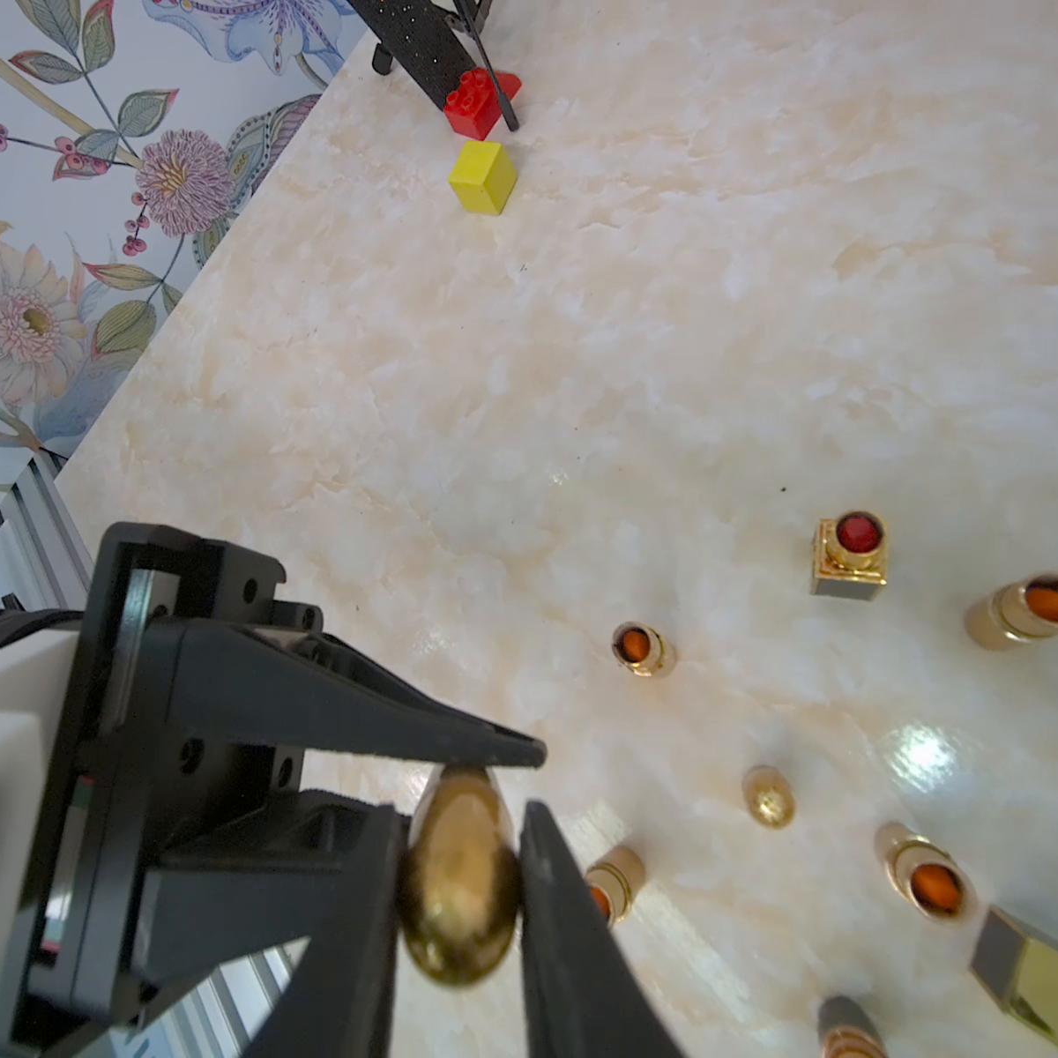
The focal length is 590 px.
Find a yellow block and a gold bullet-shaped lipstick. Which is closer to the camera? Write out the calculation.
Yellow block: pixel (480, 178), depth ≈ 37.8 cm
Gold bullet-shaped lipstick: pixel (457, 901), depth ≈ 7.5 cm
Comparison: 7.5 < 37.8
Closer to the camera: gold bullet-shaped lipstick
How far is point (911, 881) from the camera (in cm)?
17.6
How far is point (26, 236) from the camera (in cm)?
50.1
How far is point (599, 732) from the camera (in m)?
0.280
